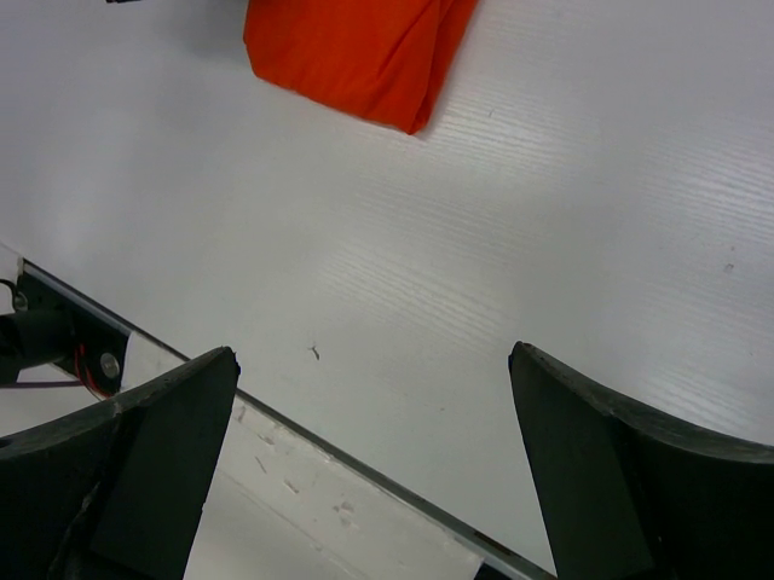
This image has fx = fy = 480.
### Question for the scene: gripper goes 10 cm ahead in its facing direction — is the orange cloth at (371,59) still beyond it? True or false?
true

